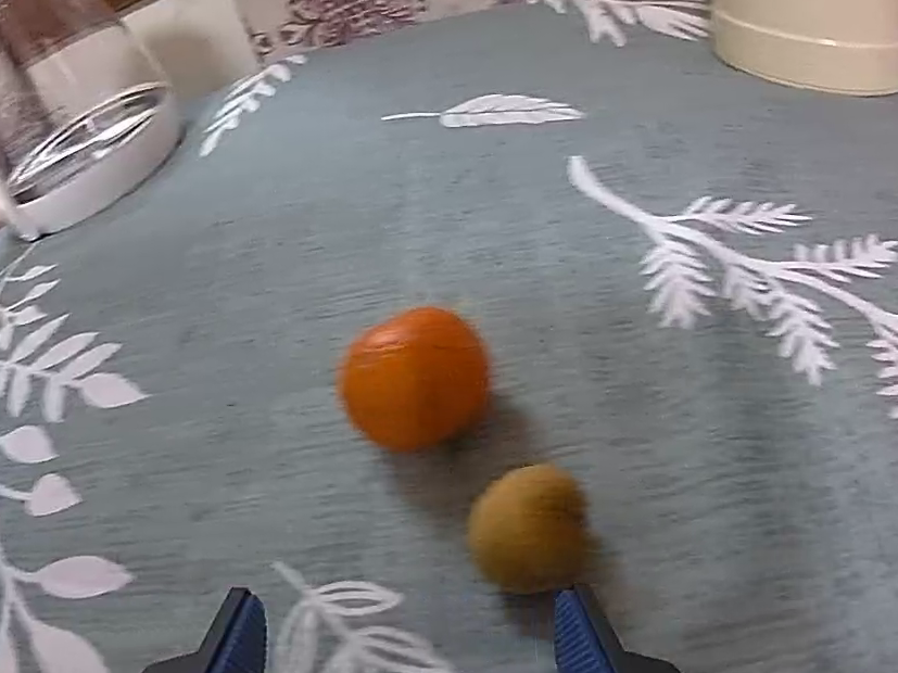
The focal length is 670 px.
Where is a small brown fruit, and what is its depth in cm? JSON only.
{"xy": [528, 529], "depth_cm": 13.4}
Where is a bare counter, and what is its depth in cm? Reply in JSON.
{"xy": [743, 474], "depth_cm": 14.6}
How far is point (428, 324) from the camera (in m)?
0.168
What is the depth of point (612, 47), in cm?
34.2
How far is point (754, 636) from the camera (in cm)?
12.1
